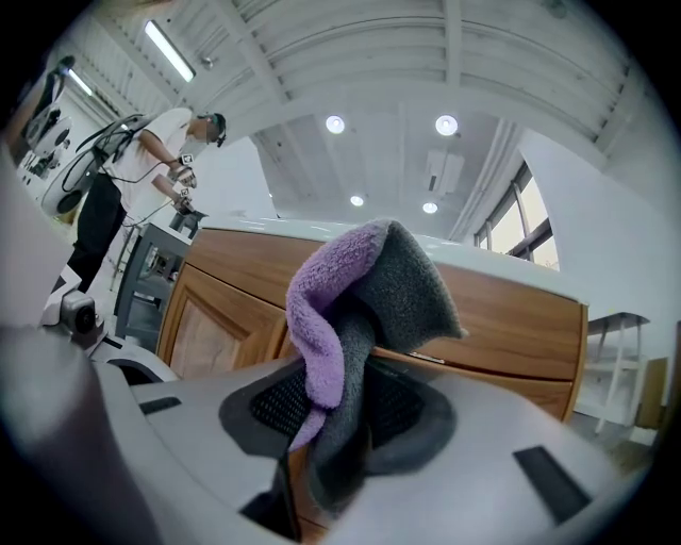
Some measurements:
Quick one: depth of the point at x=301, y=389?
7.3 centimetres

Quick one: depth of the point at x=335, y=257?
6.9 centimetres

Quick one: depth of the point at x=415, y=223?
572.0 centimetres

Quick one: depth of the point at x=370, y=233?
6.4 centimetres

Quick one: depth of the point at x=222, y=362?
14.7 centimetres

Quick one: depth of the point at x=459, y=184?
370.1 centimetres

